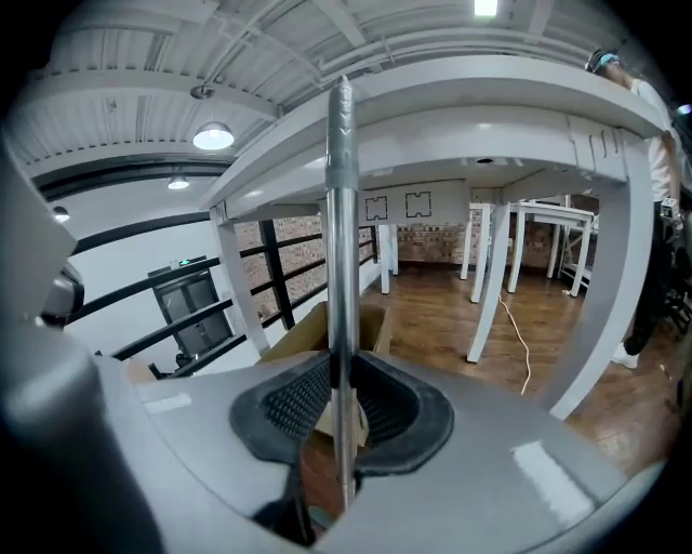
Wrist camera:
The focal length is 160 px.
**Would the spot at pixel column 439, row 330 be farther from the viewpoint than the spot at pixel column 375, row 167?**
Yes

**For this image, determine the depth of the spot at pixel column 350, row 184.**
Roughly 9.6 centimeters from the viewpoint.

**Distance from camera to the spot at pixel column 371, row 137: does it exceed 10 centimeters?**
Yes

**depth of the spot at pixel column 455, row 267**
161.2 centimeters.

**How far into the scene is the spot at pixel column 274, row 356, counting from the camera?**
The depth is 46.0 centimeters.

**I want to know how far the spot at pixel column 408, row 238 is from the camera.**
Looks like 179.2 centimeters.

